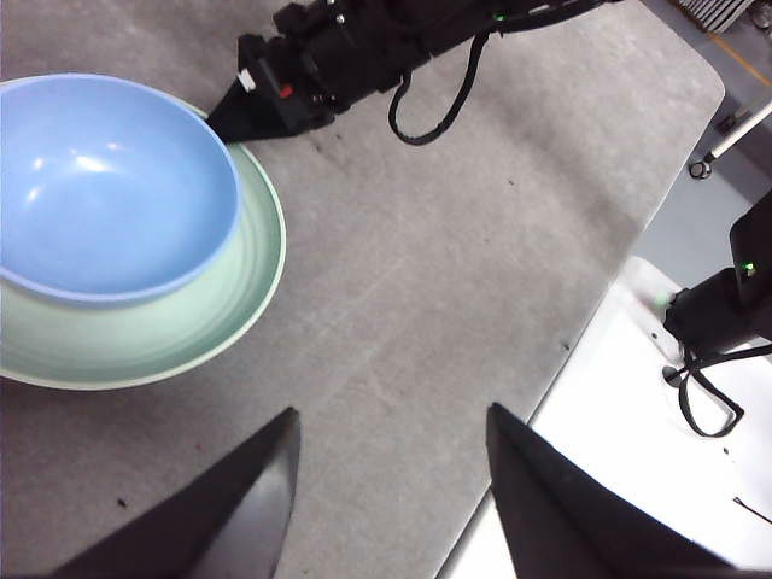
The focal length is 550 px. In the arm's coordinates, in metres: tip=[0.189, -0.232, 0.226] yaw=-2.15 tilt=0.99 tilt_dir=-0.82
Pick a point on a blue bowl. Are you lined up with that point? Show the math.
Blue bowl: at (103, 182)
Where the gripper would land if lowered straight down: (264, 559)
Gap right in the image: about -0.120 m
Gap up in the image: about 0.182 m
Image right, in the arm's axes = (cos(yaw), sin(yaw)) = (cos(-2.15), sin(-2.15)) = (-0.547, -0.837)
Image up, in the arm's axes = (-sin(yaw), cos(yaw)) = (0.837, -0.547)
Move = gap right * image right + gap up * image up = -0.120 * (-0.547, -0.837) + 0.182 * (0.837, -0.547) = (0.218, 0.001) m
New position = tip + move = (0.189, -0.232) + (0.218, 0.001) = (0.407, -0.231) m
Distance to move = sqrt(0.218^2 + 0.001^2) = 0.218 m
Lined up (within 0.02 m)? 0.218 >= 0.02, so no
